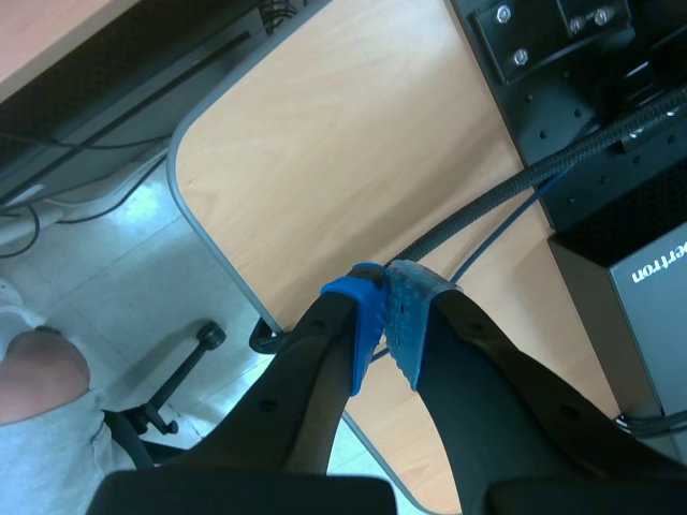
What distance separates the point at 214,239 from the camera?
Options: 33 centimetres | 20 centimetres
33 centimetres

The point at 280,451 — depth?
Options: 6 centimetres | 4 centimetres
6 centimetres

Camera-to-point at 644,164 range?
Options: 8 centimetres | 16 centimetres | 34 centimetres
34 centimetres

